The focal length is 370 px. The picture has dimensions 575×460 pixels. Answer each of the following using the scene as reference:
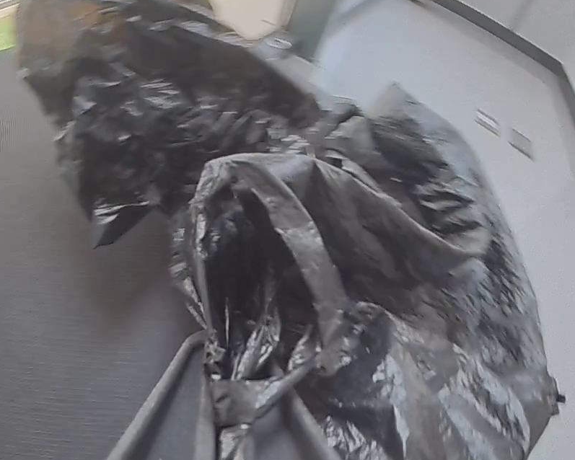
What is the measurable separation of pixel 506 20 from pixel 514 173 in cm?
172.1

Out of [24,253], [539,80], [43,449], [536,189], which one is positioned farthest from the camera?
[539,80]

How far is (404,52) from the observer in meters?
1.53

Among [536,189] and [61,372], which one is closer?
[61,372]

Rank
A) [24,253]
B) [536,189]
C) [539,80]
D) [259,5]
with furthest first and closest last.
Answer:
1. [539,80]
2. [536,189]
3. [259,5]
4. [24,253]

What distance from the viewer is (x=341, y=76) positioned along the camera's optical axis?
1.23 meters

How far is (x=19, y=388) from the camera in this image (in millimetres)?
119

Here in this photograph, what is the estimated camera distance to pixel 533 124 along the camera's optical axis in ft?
5.09

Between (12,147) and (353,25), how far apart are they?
1.69 meters

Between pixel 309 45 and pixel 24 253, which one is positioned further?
pixel 309 45

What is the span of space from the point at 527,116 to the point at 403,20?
0.81m

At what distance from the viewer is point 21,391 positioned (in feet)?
0.39

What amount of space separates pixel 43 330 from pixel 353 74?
131.6 cm

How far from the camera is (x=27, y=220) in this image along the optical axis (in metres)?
0.15

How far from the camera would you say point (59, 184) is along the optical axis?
0.556 feet

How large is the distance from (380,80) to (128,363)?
1373 mm

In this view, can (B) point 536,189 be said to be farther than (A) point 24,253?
Yes

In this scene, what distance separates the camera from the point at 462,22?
2174 millimetres

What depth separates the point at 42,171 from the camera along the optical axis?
0.555 feet

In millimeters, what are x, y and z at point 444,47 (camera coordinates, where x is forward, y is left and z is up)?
(1750, -847, 895)

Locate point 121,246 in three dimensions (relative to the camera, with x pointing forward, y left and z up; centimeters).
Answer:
(16.5, 7.6, -1.0)

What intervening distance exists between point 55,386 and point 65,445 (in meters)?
0.02

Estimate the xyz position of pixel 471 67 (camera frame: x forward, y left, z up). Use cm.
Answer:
(170.3, -95.5, 76.0)
